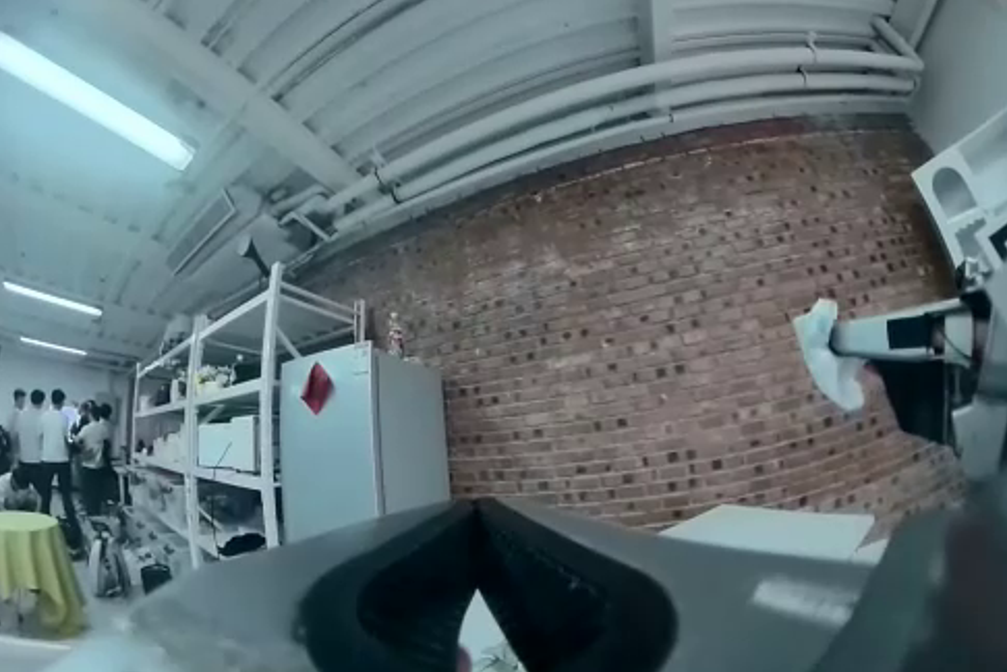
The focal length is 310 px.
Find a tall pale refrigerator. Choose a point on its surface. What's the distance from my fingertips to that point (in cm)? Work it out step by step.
Where the fingertips would meet: pixel (481, 481), depth ≈ 11.0 cm
Tall pale refrigerator: pixel (369, 455), depth ≈ 94.1 cm
Ahead = object depth - fingertip depth = 94.1 - 11.0 = 83.1 cm
Right of the fingertips ≈ -29.7 cm
Down from the fingertips ≈ 32.1 cm
Straight-line distance = sqrt(ahead^2 + right^2 + down^2) = sqrt(83.1^2 + (-29.7)^2 + 32.1^2) = 93.9 cm
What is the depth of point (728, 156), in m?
1.107
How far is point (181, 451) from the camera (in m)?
1.543
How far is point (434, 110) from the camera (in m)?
1.489
